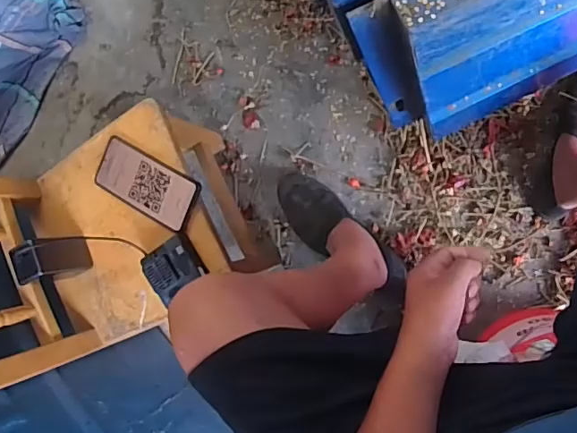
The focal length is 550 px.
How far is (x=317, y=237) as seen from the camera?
92.7 centimetres

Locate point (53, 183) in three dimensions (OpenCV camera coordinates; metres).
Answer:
(-0.369, -0.035, 0.797)

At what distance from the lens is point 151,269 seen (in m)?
0.71

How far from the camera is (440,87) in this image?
529 mm

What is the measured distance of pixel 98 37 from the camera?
1131 mm

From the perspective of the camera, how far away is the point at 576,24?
0.52 meters

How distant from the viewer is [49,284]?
770mm

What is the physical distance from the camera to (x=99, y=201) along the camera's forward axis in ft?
2.54

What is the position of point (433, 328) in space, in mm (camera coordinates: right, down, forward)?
(130, 106, 494)

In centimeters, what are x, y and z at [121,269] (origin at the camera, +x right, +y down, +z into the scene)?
(-24.6, 8.2, 77.2)

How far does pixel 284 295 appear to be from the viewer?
23.85 inches

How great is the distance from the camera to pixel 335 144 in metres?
1.00
